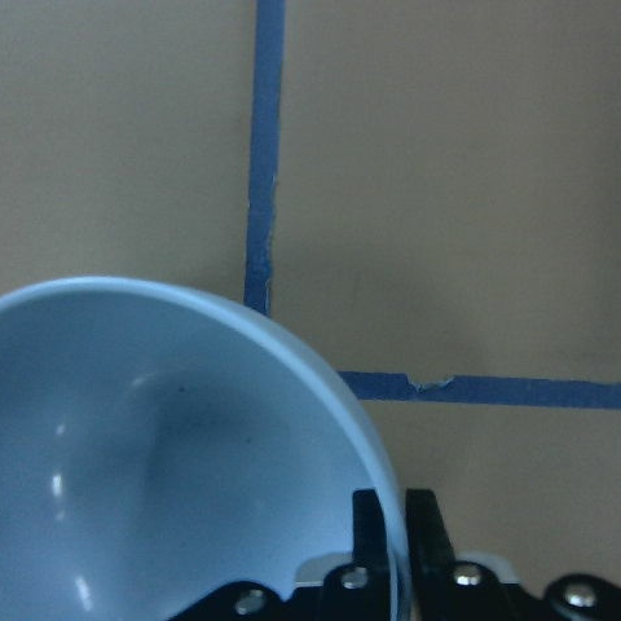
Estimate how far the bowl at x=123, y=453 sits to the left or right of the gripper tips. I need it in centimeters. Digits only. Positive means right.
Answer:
-8.8
